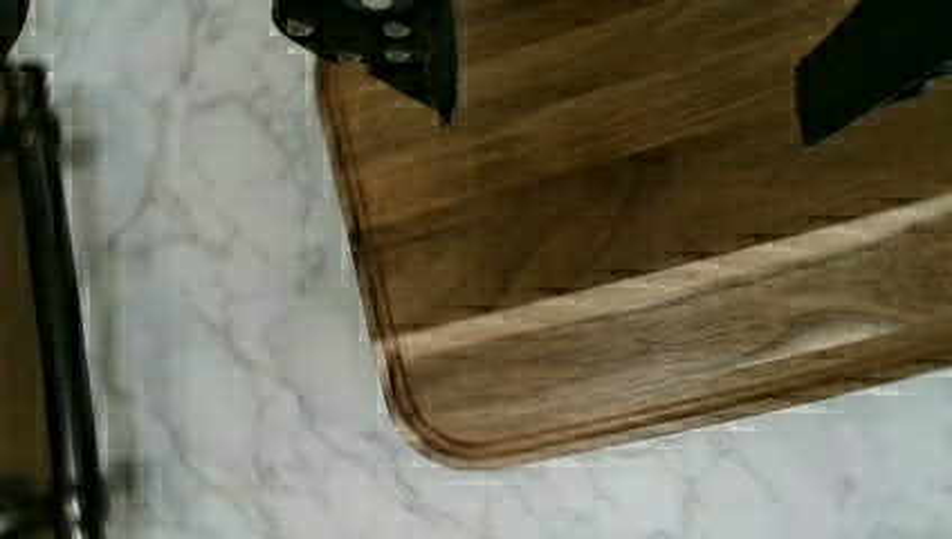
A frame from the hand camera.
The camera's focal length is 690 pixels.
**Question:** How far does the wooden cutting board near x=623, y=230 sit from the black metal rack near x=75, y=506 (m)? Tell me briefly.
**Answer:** Best guess: 0.329 m.

